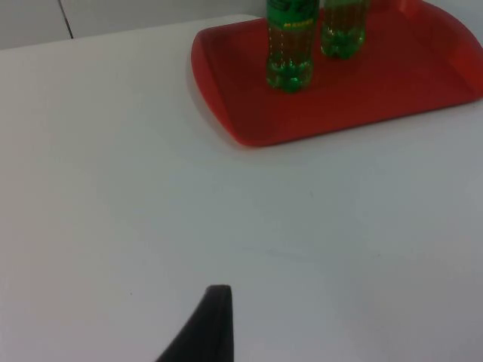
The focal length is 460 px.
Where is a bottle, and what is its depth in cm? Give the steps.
Position in the image: (292, 18)
Opposite edges: (269, 45), (312, 46)
Size in pixels = sqrt((312 - 269)**2 + (46 - 45)**2) = 43 px
True size ~ 5.3 cm
Distance from the camera = focal length * true size / size in pixels = 460 * 5.3 / 43 = 56.7 cm
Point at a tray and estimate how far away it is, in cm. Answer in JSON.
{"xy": [418, 64], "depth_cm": 65.2}
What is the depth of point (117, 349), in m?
0.401
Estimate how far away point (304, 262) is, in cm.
45.3
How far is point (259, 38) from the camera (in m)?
0.696
